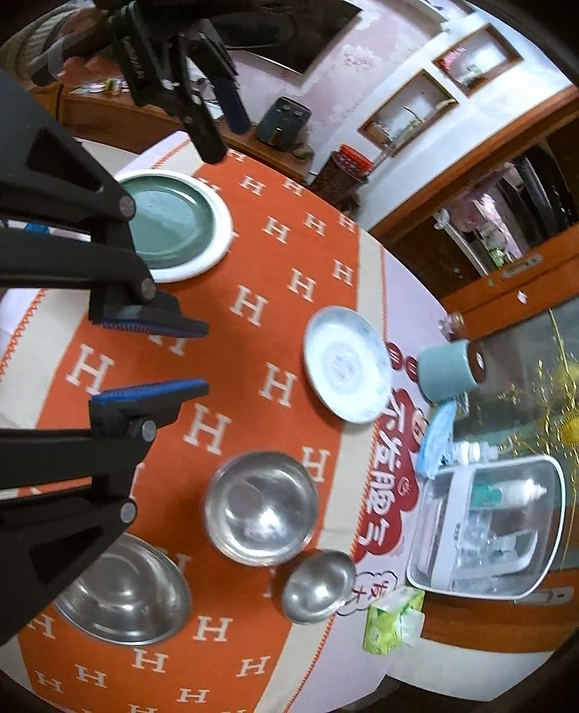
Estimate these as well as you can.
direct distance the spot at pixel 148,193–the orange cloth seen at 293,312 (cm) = 29.9
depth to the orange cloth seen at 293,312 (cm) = 40.0
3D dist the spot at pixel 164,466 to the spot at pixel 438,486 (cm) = 48.3
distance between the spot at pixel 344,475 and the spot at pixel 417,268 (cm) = 149.2
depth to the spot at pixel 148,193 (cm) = 33.4
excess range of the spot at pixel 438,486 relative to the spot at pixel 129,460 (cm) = 34.5
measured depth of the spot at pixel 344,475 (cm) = 35.8
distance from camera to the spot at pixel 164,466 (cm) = 25.7
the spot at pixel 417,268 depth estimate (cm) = 141.6
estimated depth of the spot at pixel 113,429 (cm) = 6.9
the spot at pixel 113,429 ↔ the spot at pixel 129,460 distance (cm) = 1.0
